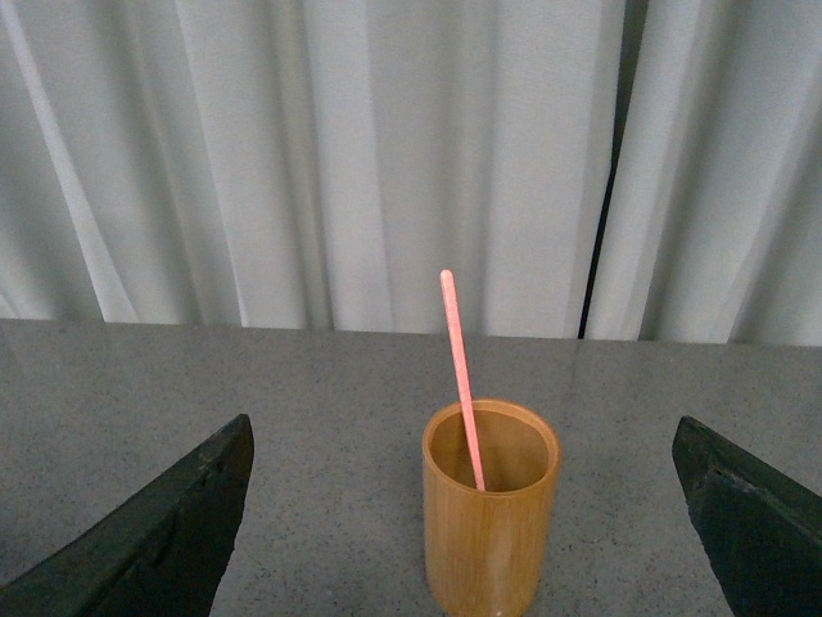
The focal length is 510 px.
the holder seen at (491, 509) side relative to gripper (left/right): right
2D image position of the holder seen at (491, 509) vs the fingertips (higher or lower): lower
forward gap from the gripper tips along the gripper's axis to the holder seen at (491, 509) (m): 0.111
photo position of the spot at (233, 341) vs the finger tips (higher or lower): higher
